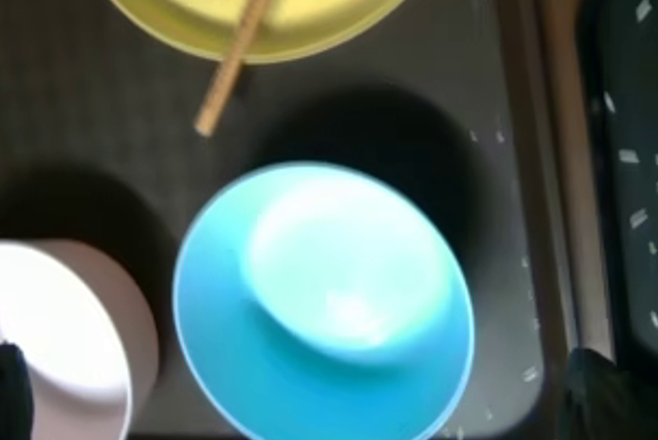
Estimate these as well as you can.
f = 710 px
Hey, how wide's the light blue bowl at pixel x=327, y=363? 12.1 centimeters
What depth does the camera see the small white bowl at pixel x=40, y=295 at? 35.1 centimeters
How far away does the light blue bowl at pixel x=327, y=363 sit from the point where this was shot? 31.6 centimeters
